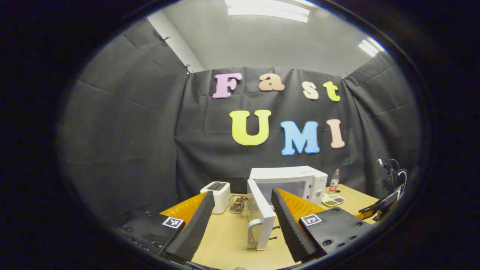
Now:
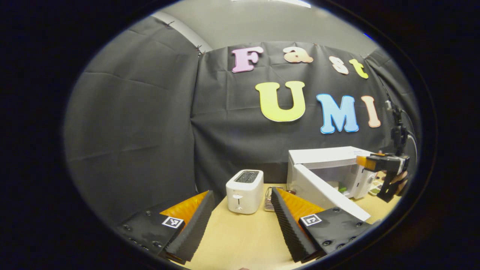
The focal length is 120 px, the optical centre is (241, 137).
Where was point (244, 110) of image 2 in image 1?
[218, 133]
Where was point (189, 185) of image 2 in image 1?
[171, 192]
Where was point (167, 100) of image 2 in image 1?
[156, 120]
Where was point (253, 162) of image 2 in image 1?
[224, 176]
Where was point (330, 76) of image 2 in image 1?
[298, 103]
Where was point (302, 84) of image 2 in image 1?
[269, 112]
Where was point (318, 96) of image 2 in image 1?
[282, 123]
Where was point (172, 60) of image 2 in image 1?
[163, 81]
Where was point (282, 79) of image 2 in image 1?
[253, 107]
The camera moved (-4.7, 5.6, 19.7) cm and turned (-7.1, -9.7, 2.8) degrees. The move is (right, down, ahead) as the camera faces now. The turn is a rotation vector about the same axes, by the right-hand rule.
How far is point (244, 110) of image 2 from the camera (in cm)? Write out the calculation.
Match in image 1: (218, 133)
Lens distortion: small
Corrected for the turn = (218, 133) rotated by (7.1, 9.7, -2.8) degrees = (238, 119)
Disparity in y = 119 − 110 = 9 px, too small to triangulate
Depth by eye ≈ 80.1 cm
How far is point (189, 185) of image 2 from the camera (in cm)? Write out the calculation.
Match in image 1: (171, 192)
Lens distortion: too large to triangulate
Depth by eye ≈ 76.3 cm
